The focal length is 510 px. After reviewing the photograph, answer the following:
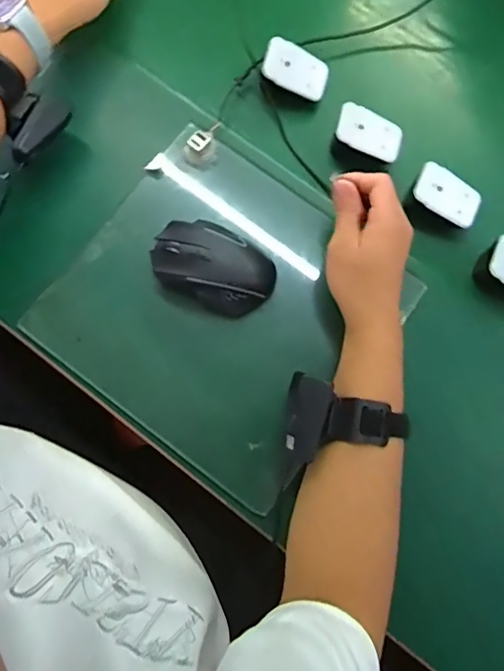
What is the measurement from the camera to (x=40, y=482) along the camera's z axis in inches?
17.82

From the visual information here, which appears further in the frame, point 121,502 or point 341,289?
point 121,502

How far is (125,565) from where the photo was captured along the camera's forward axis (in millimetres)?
421

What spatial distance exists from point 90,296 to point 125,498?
0.677ft

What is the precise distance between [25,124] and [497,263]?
1.503ft

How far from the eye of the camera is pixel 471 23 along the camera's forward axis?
57.7 centimetres

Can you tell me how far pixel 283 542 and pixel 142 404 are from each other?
0.598ft

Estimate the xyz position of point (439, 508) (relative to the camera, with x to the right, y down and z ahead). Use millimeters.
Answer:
(337, 311, 920)

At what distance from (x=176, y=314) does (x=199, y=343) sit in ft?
0.124

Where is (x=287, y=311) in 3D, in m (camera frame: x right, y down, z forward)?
(0.033, -0.022, 0.479)

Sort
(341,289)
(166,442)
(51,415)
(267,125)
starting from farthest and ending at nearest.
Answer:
(51,415) > (267,125) > (166,442) > (341,289)

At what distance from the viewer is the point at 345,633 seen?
35.0cm

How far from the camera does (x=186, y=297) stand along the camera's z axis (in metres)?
0.509

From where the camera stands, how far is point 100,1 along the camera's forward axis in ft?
1.745

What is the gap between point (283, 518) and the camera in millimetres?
458

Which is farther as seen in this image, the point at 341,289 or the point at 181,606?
the point at 341,289

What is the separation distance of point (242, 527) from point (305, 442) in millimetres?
123

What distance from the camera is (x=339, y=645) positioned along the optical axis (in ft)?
1.134

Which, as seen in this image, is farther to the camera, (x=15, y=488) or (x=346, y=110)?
(x=346, y=110)

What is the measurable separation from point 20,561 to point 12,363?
0.347 metres

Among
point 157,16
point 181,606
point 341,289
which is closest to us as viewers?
point 181,606

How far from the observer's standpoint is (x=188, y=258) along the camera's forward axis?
0.471 m

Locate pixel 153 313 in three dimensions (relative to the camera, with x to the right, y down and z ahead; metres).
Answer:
(-0.098, -0.022, 0.511)
